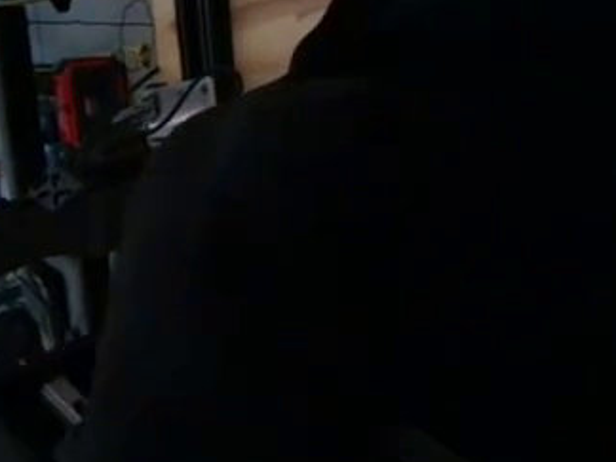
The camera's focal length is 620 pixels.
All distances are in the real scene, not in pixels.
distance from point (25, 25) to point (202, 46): 48 cm
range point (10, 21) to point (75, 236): 55 cm
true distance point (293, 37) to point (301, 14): 2 cm
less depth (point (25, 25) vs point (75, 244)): point (75, 244)
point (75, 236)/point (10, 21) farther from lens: point (10, 21)
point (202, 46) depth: 55 cm
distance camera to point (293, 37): 45 cm
